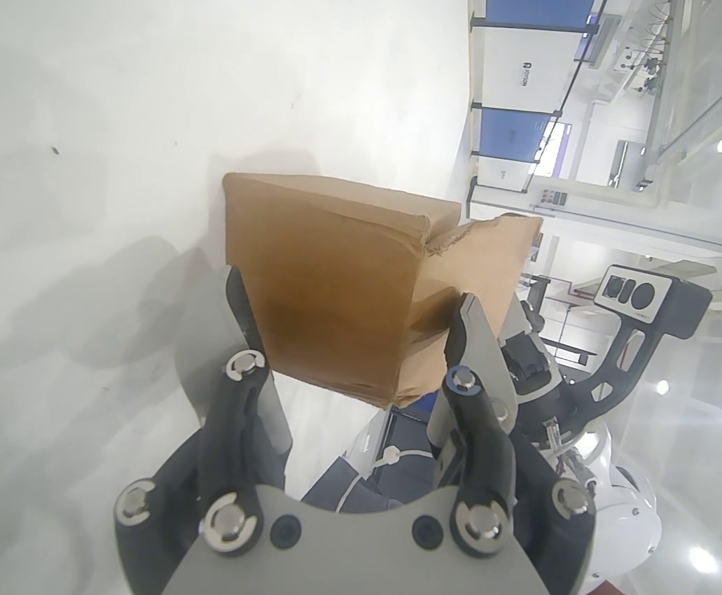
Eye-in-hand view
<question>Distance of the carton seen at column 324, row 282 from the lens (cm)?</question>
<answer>11.3 cm.</answer>
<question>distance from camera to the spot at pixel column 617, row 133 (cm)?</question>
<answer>511.1 cm.</answer>
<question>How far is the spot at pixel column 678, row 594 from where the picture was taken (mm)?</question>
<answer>3598 mm.</answer>
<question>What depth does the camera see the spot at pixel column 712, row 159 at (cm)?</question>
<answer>423.2 cm.</answer>
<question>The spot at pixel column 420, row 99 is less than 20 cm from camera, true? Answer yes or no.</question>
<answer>No.</answer>
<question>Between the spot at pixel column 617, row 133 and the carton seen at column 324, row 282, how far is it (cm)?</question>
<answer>697.2 cm.</answer>
